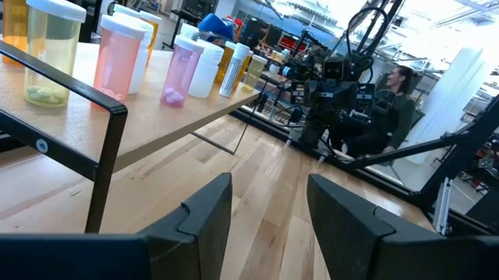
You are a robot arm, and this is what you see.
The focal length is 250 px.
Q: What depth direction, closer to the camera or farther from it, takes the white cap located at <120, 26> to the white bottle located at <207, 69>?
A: Farther
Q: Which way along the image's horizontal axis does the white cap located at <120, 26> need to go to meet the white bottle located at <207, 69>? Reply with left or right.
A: Right
